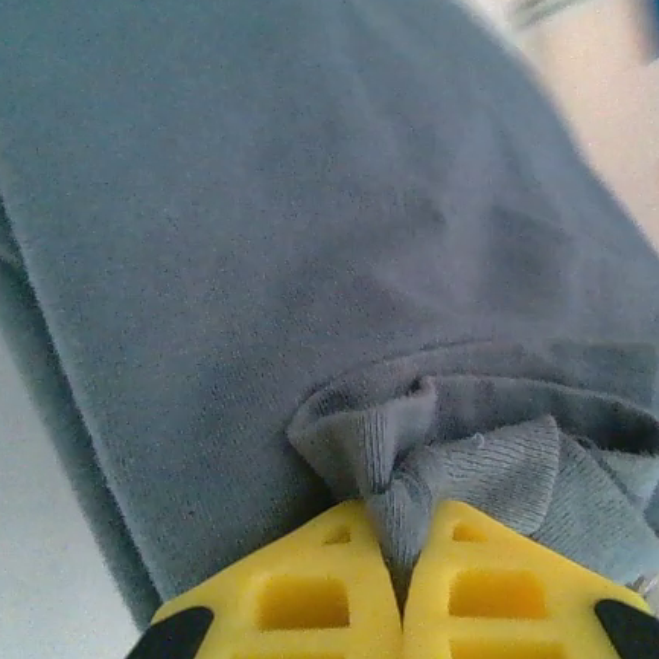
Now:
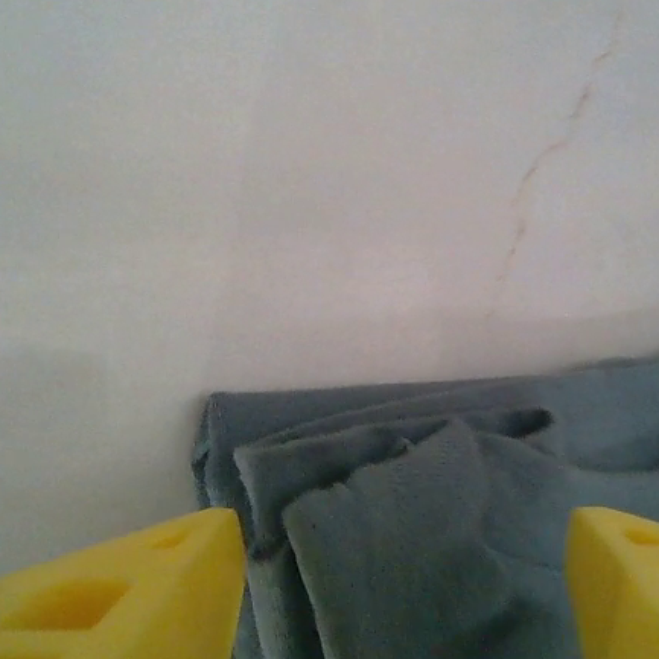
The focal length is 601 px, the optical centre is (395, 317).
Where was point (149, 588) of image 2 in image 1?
on the gripper
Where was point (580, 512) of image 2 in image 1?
on the gripper
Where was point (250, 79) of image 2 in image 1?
out of view
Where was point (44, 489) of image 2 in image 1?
out of view
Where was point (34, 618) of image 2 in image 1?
on the gripper
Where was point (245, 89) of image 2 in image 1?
out of view
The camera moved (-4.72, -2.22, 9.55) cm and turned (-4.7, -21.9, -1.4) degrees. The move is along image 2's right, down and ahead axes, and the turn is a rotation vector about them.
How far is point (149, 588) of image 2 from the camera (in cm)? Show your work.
In image 1: it moves with the camera, so can't triangulate
Depth ≈ 6.8 cm
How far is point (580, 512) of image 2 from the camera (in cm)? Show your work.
In image 1: it moves with the camera, so can't triangulate
Depth ≈ 8.9 cm
